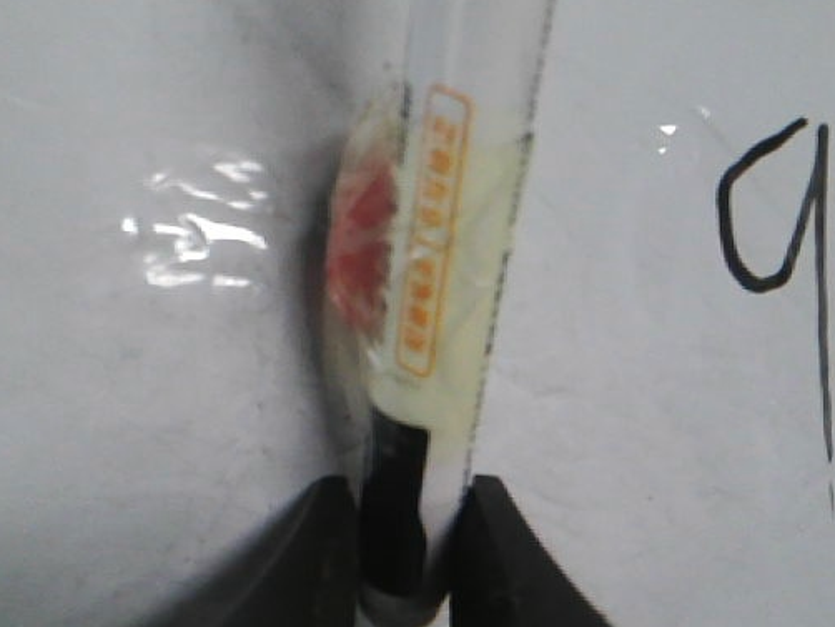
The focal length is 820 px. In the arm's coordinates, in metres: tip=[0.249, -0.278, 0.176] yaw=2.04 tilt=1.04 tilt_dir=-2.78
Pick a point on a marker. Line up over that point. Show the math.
Marker: at (433, 321)
Going straight down, the gripper lands at: (407, 537)
Error right in the picture ~ -0.008 m (measured in the arm's xy plane; from this camera angle, the point appears right of the landing spot)
Error up in the picture ~ 0.005 m
Picture right, in the arm's axes = (cos(yaw), sin(yaw)) = (cos(2.04), sin(2.04)) = (-0.452, 0.892)
Picture up, in the arm's axes = (-sin(yaw), cos(yaw)) = (-0.892, -0.452)
Move = error right * picture right + error up * picture up = -0.008 * (-0.452, 0.892) + 0.005 * (-0.892, -0.452) = (-0.001, -0.009) m
Target = tip + move = (0.249, -0.278) + (-0.001, -0.009) = (0.248, -0.287) m
Distance to move = sqrt((-0.001)**2 + (-0.009)**2) = 0.009 m
Lined up to begin with (within 0.02 m)? 0.009 < 0.02, so yes
